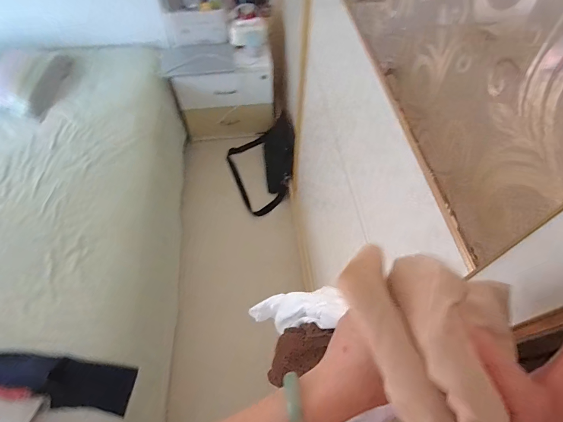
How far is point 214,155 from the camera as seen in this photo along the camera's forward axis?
1878 mm

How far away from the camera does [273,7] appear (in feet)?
5.431

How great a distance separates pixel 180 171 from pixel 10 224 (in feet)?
2.228

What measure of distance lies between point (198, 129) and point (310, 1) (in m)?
1.119

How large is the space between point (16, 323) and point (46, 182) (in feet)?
1.738

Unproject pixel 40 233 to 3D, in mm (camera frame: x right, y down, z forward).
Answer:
(-797, 75, 1059)

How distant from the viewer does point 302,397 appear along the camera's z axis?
0.274 meters

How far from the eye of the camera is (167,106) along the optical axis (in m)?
1.609

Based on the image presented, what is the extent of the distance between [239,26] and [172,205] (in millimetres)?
958

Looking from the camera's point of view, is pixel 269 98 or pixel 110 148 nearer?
pixel 110 148

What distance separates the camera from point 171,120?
5.306 feet

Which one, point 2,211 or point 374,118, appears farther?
point 2,211

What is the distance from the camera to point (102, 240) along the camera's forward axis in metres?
1.027

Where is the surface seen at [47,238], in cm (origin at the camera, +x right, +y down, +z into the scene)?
(-77.0, 9.0, 105.4)

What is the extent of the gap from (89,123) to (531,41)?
1563 mm

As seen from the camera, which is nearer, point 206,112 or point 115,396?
point 115,396

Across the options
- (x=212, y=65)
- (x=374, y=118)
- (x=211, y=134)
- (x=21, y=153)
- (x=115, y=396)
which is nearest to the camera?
(x=374, y=118)

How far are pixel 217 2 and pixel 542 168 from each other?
1.807 m

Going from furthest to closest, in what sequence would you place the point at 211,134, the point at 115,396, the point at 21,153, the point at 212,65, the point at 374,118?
the point at 211,134
the point at 212,65
the point at 21,153
the point at 115,396
the point at 374,118

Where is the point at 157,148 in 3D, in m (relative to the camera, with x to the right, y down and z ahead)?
(-0.552, -0.277, 1.422)

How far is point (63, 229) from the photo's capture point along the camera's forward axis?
3.510 feet

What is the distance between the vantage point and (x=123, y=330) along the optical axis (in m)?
0.982

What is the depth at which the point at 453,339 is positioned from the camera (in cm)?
14.5
